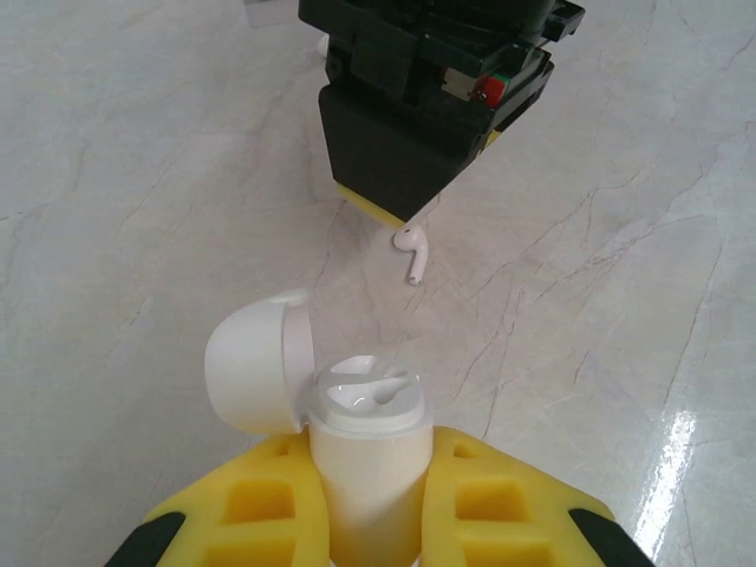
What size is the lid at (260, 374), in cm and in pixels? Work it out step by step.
Actual size ~ 2.0 cm
Endpoints: (254, 304), (265, 432)
Size in the image = sqrt((265 - 254)**2 + (432 - 304)**2) = 128 px
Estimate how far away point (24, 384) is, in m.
0.219
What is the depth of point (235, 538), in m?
0.055
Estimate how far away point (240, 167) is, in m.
0.279
